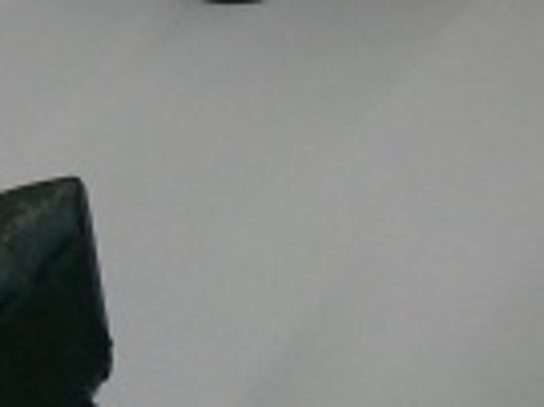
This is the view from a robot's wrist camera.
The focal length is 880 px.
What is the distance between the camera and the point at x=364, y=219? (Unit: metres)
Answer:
0.190 metres
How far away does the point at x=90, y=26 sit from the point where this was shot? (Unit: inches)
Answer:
11.8 inches
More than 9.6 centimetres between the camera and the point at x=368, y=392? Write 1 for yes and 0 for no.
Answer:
1
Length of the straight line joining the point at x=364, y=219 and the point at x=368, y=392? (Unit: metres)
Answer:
0.045 metres
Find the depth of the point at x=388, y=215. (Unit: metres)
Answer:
0.188 metres
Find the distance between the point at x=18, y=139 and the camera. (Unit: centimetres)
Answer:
26.4 centimetres
